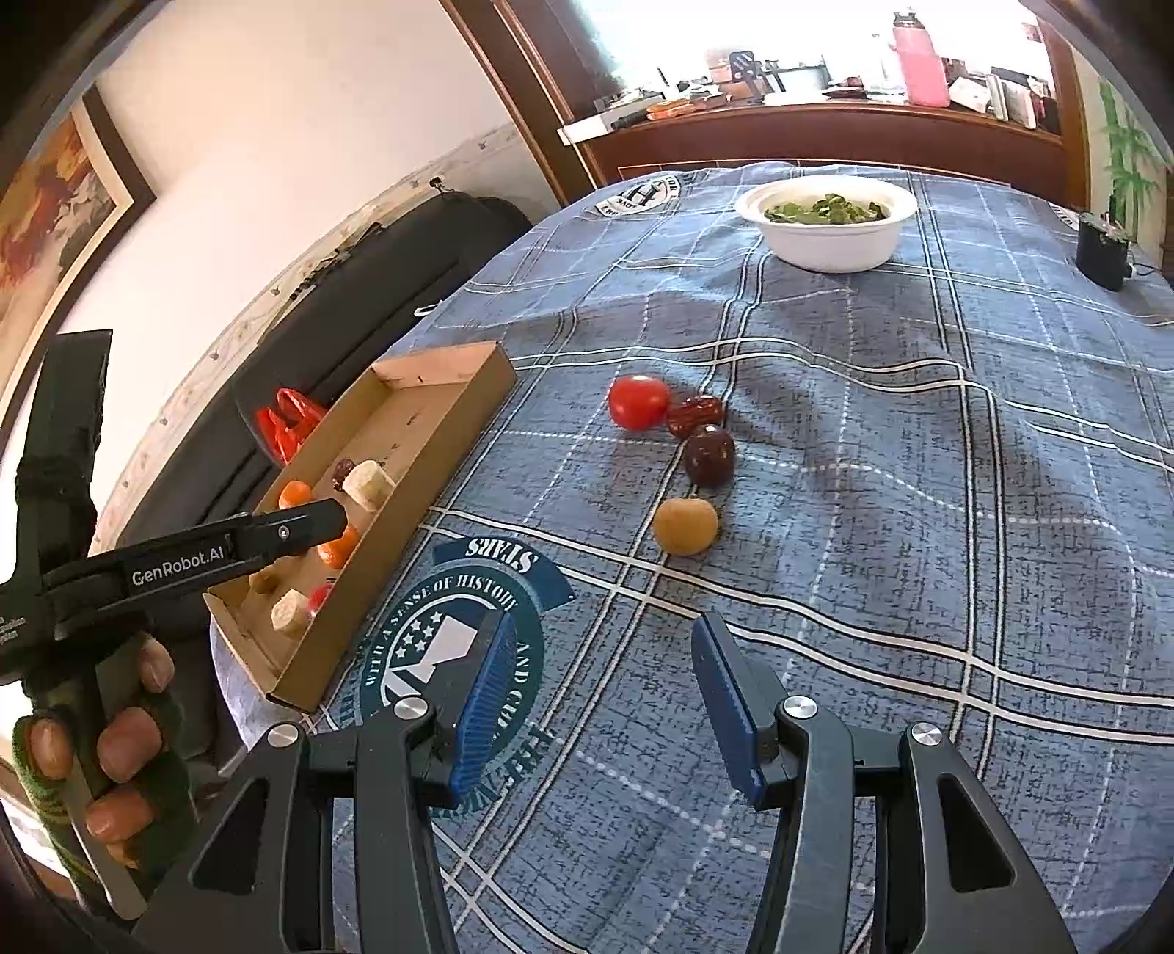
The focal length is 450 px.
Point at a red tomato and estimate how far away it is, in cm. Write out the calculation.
Pixel: (637, 402)
Edge pixels: (608, 402), (669, 402)
Size in pixels = 669 - 608 = 61 px
Real size ≈ 3.4 cm
Distance = focal length · real size / size in pixels = 450 · 3.4 / 61 = 25.1 cm
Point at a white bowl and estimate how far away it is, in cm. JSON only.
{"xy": [862, 246], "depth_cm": 24.1}
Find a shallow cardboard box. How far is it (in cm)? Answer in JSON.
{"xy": [417, 409], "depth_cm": 38.6}
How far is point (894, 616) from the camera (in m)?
0.137
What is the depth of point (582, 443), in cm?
27.0
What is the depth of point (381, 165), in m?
1.076
